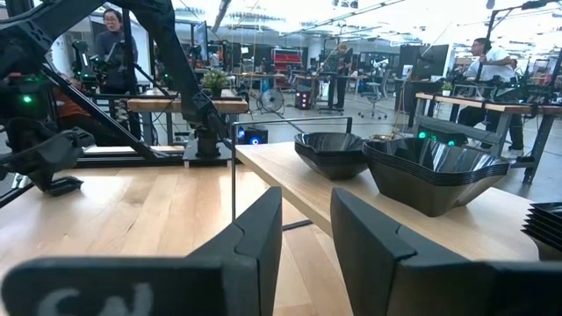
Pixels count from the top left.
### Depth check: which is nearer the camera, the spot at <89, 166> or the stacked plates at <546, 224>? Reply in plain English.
Should be the stacked plates at <546, 224>.

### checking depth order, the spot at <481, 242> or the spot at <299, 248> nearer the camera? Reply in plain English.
The closer one is the spot at <481, 242>.

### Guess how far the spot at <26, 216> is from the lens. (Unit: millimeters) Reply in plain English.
Around 522 millimetres.

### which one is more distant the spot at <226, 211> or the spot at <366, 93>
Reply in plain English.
Probably the spot at <366, 93>.

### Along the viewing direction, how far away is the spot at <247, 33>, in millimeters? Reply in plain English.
I'd say 4159 millimetres.

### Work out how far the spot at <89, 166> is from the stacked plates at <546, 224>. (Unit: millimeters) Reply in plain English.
They're about 913 millimetres apart.

